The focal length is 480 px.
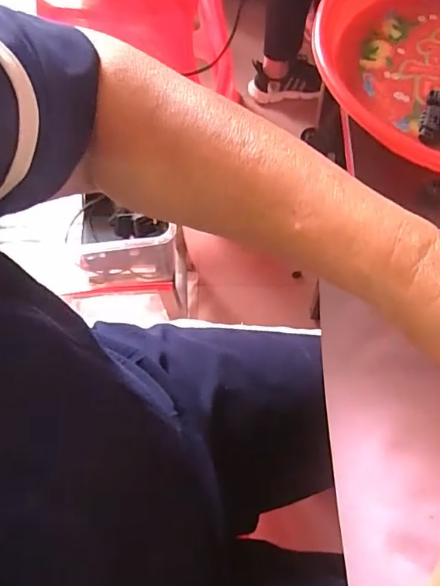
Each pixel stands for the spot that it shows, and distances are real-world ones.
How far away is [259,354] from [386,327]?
207 millimetres

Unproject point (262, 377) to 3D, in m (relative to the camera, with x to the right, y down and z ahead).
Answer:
(0.041, 0.079, 0.442)

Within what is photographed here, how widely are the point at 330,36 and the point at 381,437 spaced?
0.310 meters

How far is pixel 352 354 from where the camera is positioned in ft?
0.870

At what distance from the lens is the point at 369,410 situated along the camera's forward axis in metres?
0.254

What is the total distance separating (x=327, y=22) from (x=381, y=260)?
24.3cm

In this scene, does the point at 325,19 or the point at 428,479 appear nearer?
the point at 428,479

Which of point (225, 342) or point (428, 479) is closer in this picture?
point (428, 479)

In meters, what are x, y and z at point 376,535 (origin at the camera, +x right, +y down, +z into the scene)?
(0.077, 0.120, 0.228)

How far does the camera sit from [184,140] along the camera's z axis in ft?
0.843

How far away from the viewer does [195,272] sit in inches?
44.22

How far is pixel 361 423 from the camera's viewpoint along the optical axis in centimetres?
25.2

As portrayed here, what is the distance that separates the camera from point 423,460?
9.33 inches

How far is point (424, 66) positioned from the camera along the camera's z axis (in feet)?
1.187

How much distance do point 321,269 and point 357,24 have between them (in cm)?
26.6

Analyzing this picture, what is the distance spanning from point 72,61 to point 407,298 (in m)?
0.206

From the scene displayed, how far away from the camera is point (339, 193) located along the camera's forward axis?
239 millimetres

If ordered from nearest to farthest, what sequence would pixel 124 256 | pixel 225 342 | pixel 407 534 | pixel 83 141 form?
1. pixel 407 534
2. pixel 83 141
3. pixel 225 342
4. pixel 124 256

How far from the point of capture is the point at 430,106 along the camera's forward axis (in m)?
0.334

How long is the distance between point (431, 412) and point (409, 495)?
44 mm

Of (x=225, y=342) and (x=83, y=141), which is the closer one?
(x=83, y=141)

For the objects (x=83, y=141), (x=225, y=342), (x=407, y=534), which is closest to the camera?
(x=407, y=534)

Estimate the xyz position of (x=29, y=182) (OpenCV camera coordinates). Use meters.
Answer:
(-0.105, -0.062, 0.288)
